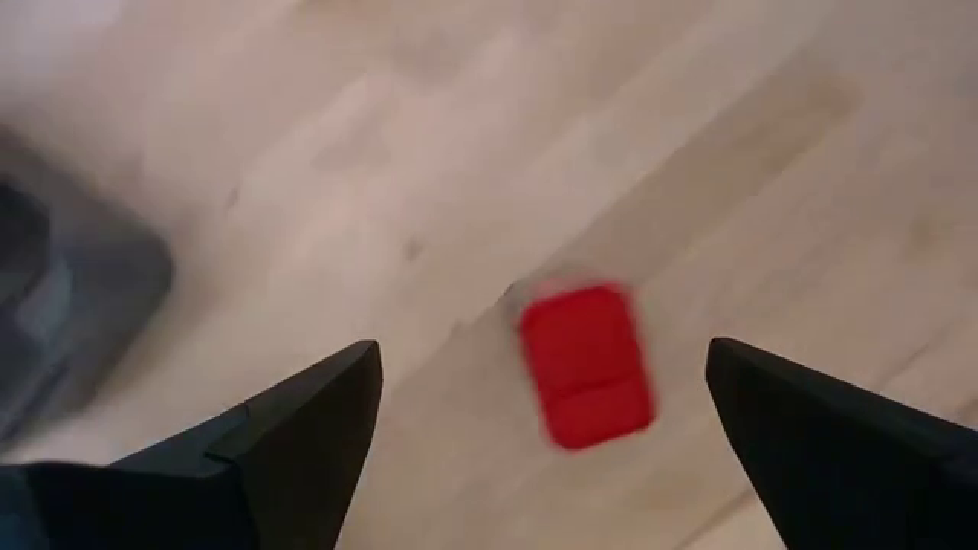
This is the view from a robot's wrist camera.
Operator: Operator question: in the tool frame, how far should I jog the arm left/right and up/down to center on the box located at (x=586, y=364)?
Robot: 0.028 m right, then 0.047 m down
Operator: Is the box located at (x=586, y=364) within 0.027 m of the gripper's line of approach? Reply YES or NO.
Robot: NO
